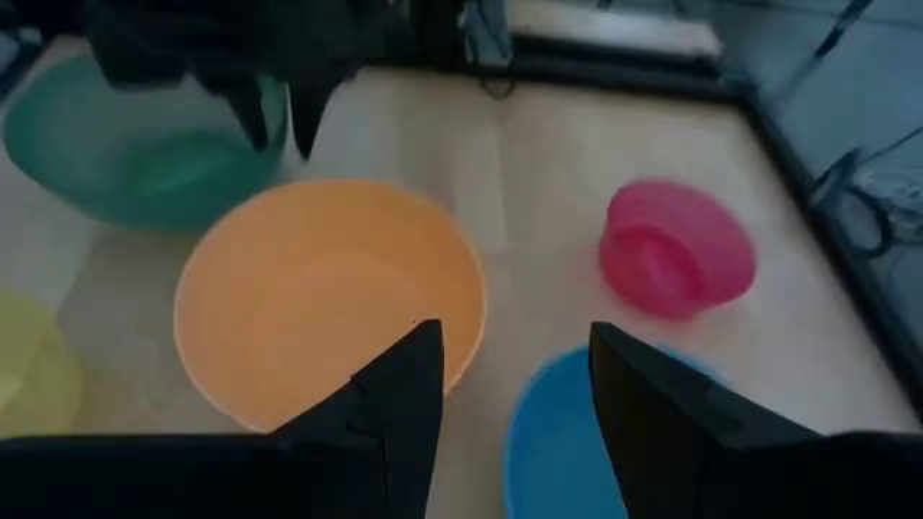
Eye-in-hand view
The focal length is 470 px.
To reach the orange bowl seen at (335, 261), which way would the green bowl seen at (142, 153) need to slide across the image, right or left?
right

What vertical direction in the picture is the orange bowl seen at (335, 261) from the green bowl seen at (142, 153), up or down?
down

Does forward motion of 18 cm put the gripper's fingertips on the far side of the point level with the green bowl seen at (142, 153)?
no

